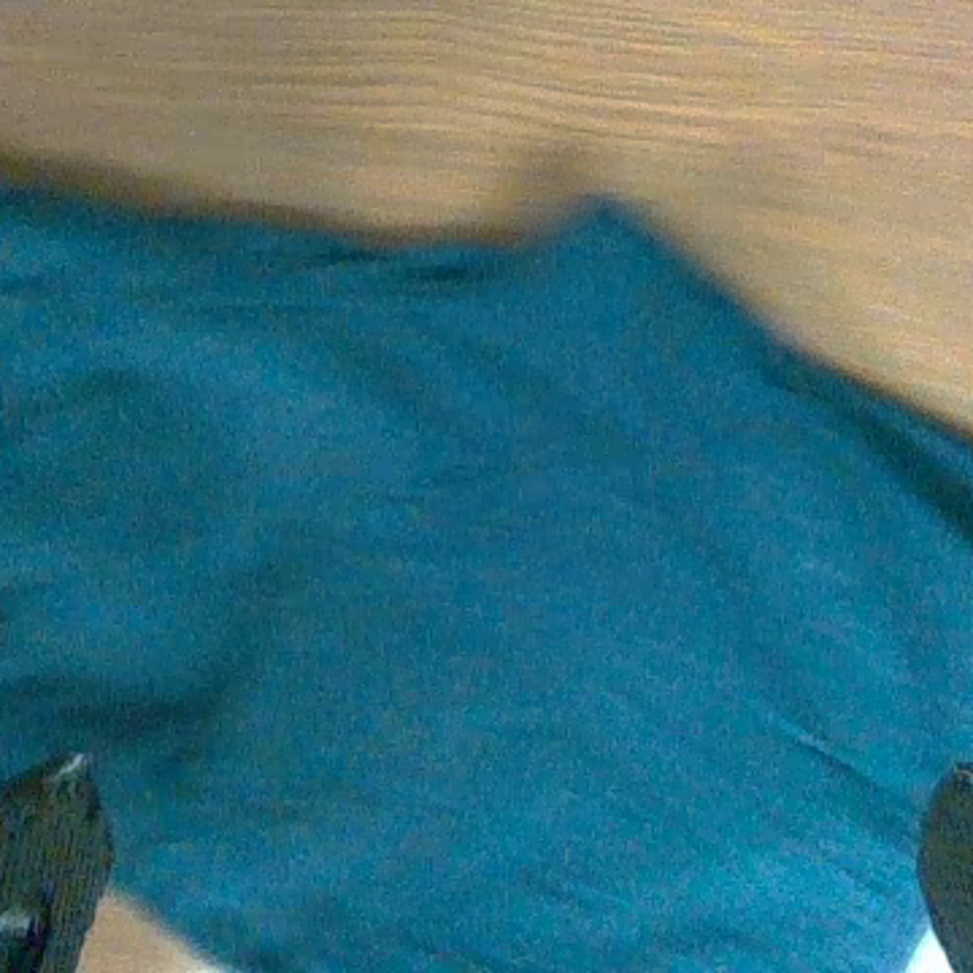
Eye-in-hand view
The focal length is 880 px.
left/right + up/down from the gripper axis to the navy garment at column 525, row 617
0.3 centimetres to the right; 11.4 centimetres down
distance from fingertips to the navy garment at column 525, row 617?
~24.0 centimetres
